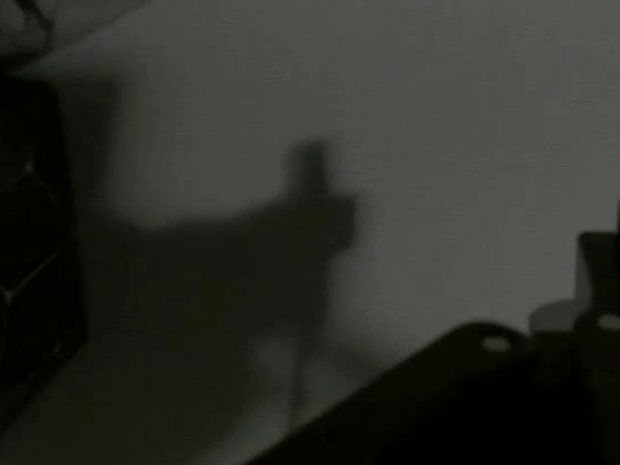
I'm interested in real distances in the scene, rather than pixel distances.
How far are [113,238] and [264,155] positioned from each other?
0.239 feet

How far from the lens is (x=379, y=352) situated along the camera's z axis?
324 mm

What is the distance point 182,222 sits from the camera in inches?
12.50

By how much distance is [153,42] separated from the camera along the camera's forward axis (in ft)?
0.933

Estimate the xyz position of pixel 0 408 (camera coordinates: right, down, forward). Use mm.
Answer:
(-100, 58, 303)

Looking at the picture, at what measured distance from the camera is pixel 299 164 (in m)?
0.292

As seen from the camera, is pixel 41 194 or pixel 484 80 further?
pixel 41 194

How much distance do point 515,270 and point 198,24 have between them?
13.6cm

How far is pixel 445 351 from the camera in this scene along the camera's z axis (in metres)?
0.117

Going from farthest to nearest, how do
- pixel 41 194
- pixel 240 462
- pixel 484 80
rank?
pixel 240 462, pixel 41 194, pixel 484 80

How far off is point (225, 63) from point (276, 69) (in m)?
0.017

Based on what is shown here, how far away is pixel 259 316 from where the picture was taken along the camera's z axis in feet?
1.084

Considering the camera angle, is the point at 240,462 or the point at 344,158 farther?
the point at 240,462

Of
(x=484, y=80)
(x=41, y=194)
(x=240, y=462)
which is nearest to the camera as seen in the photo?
(x=484, y=80)

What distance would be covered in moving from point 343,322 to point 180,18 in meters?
0.125

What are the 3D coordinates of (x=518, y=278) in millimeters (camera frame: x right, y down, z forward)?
(74, 17, 290)

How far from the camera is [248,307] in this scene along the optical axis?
330 mm

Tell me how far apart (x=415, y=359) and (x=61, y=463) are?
31.9cm

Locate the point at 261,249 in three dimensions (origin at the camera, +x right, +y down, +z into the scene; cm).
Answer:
(-1.7, 0.6, 31.5)

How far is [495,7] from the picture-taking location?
247 millimetres

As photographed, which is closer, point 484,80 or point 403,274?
point 484,80

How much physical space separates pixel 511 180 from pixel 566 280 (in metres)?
0.044

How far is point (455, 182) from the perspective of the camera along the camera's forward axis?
0.915ft
